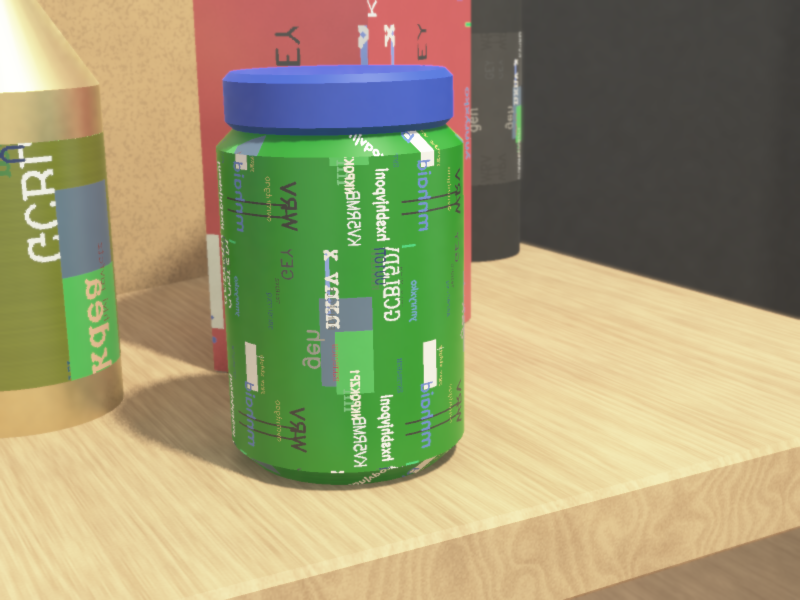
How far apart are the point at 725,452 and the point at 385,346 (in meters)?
0.107

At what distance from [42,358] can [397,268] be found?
124mm

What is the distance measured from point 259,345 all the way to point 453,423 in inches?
2.33

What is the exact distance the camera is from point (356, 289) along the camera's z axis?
29.2 centimetres

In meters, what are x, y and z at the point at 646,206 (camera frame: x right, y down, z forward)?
(0.644, -0.244, 2.992)

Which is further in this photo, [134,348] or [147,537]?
[134,348]

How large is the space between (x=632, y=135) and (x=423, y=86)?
9.035 ft

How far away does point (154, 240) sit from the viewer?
1.786 ft

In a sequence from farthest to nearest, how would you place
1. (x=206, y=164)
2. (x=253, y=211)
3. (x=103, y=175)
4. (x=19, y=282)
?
(x=206, y=164), (x=103, y=175), (x=19, y=282), (x=253, y=211)

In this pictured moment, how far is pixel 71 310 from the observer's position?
1.158ft

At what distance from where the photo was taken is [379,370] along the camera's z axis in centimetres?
29.9

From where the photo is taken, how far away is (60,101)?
340mm

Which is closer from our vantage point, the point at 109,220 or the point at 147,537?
the point at 147,537

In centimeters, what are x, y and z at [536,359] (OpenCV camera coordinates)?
(5.0, 2.2, 42.2)

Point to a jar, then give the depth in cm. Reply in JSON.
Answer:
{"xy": [343, 269], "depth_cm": 29.1}

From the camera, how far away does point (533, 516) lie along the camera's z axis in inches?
11.57

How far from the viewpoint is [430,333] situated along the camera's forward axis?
12.00 inches

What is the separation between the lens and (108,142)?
518 mm
